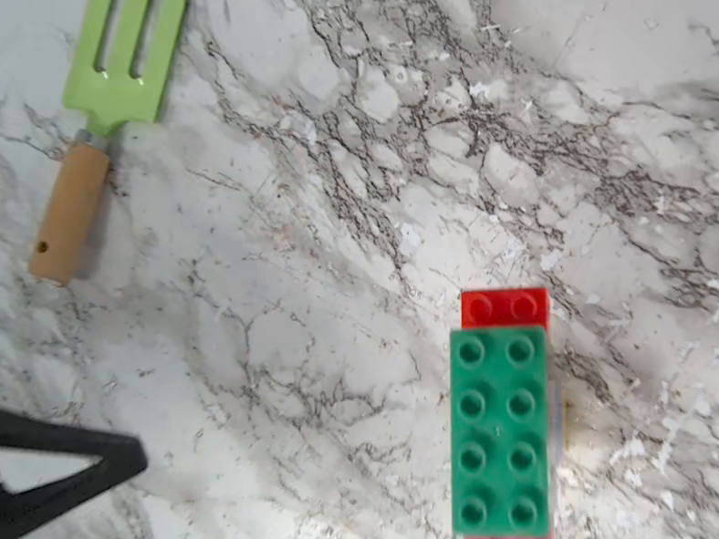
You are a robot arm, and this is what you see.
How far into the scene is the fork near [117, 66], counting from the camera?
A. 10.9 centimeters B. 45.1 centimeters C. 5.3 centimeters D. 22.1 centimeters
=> B
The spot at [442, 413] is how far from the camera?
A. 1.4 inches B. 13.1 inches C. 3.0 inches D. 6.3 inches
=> B
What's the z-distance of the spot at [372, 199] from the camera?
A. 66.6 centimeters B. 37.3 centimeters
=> B
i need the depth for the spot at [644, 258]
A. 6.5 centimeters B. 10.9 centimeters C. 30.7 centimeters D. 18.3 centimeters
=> C
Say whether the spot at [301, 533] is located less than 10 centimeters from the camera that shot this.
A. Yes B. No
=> B
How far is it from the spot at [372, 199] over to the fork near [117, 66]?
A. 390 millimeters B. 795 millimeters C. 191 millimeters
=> C
